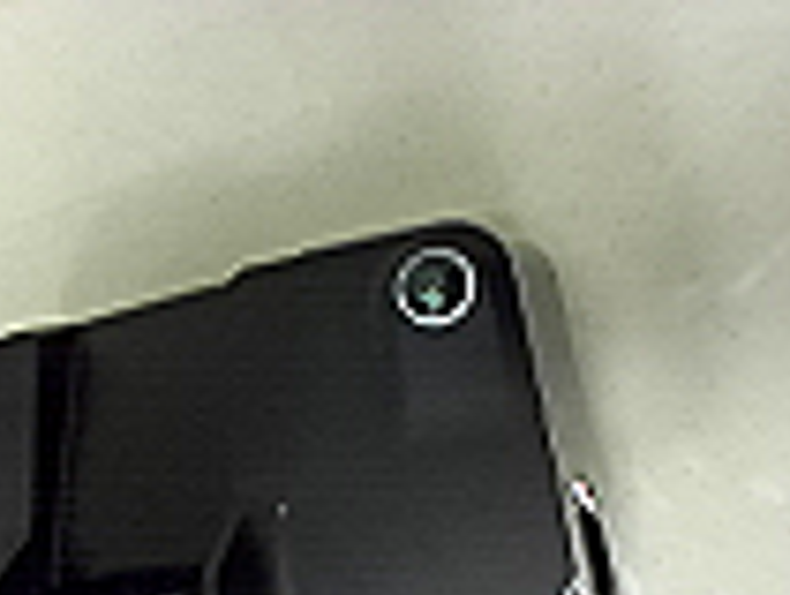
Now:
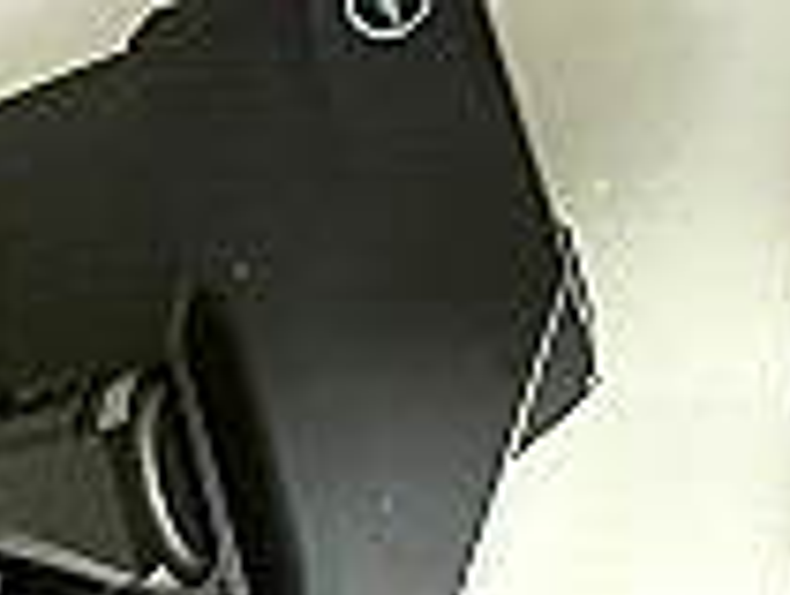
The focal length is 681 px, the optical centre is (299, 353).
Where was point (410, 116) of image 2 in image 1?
[444, 395]
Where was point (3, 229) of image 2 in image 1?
[107, 423]
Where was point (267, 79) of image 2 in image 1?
[325, 342]
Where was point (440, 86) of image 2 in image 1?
[474, 371]
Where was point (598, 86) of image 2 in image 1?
[680, 322]
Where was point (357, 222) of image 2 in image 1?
[387, 484]
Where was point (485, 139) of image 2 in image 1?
[510, 426]
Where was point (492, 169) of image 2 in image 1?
[515, 455]
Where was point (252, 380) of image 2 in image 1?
out of view
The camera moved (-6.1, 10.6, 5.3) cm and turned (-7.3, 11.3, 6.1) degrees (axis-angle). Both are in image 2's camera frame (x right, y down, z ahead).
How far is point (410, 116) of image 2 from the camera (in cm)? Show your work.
Match in image 1: (444, 395)
Lens distortion: small
Corrected for the turn = (444, 395) rotated by (7.3, -11.3, -6.1) degrees = (307, 300)
Disparity in y = 300 - 116 = 184 px
Pixels from centre = 300 - 353 = -53 px
Depth = (focal length × move down - pixels from centre × move ahead) / disparity = (681 × 10.6 - (-53) × 5.3) / 184 = (7218.6 - (-280.9)) / 184 = 7499.5 / 184 = 40.8 cm
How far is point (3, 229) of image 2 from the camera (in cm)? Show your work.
Match in image 1: (107, 423)
Lens distortion: small
Corrected for the turn = (107, 423) rotated by (7.3, -11.3, -6.1) degrees = (-42, 367)
Disparity in y = 367 - 229 = 138 px
Pixels from centre = 367 - 353 = 14 px
Depth = (focal length × move down - pixels from centre × move ahead) / disparity = (681 × 10.6 - 14 × 5.3) / 138 = (7218.6 - 74.2) / 138 = 7144.4 / 138 = 51.8 cm
